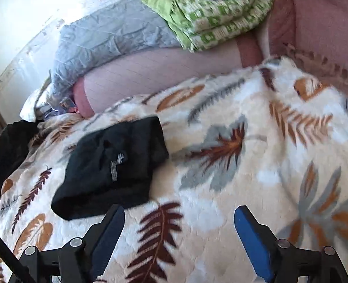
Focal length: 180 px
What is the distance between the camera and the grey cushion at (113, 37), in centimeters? 53.0 cm.
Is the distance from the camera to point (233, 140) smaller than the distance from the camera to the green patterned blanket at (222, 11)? Yes.
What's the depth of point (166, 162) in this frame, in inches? 11.1 in.
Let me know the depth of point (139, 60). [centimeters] 58.9 cm.
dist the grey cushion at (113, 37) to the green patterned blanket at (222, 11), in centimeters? 37.7 cm.
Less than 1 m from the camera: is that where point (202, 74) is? Yes.
